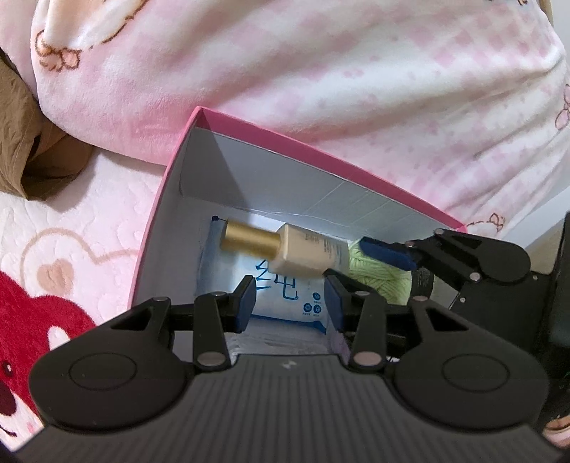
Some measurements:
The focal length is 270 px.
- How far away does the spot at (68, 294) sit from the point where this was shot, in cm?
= 14.7
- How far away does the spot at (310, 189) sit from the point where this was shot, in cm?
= 21.2
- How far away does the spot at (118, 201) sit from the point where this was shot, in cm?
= 19.6
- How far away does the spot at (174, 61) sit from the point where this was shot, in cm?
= 12.5
